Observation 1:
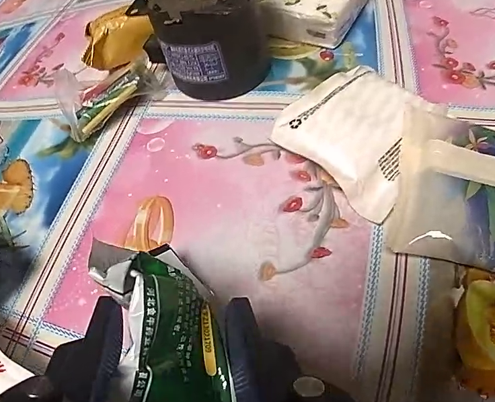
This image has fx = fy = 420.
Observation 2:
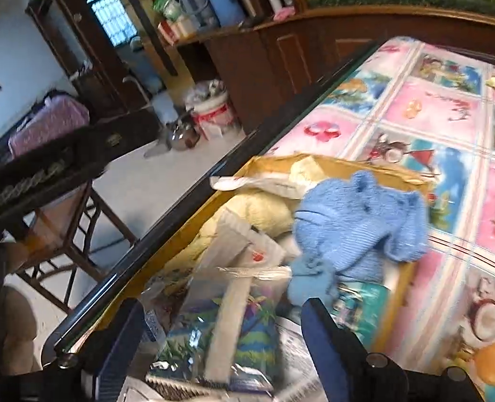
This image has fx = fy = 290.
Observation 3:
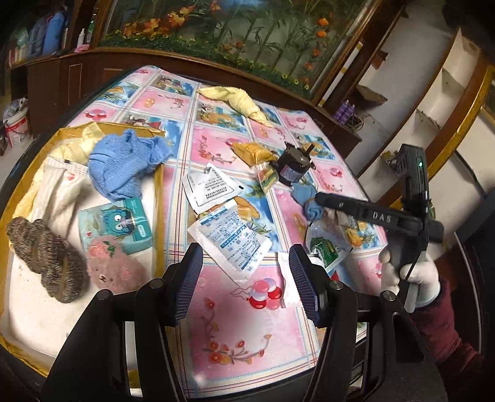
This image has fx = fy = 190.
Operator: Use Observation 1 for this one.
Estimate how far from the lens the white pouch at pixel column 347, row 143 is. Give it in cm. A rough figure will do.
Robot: 17 centimetres.
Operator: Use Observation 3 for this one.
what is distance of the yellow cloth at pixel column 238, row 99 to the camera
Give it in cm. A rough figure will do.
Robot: 48 centimetres.
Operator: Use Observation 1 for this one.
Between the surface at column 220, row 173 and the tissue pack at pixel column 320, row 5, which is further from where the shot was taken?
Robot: The tissue pack at pixel column 320, row 5.
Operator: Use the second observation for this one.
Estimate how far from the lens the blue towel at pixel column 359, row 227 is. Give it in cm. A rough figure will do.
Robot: 18 centimetres.
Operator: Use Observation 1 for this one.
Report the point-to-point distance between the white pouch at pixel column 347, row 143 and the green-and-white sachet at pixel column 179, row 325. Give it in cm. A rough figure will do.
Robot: 11 centimetres.
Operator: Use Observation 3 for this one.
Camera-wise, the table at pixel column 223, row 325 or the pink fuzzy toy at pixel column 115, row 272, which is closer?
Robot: The pink fuzzy toy.
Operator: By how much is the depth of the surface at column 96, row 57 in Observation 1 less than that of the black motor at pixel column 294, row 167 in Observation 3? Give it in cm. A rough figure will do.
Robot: 9 centimetres.
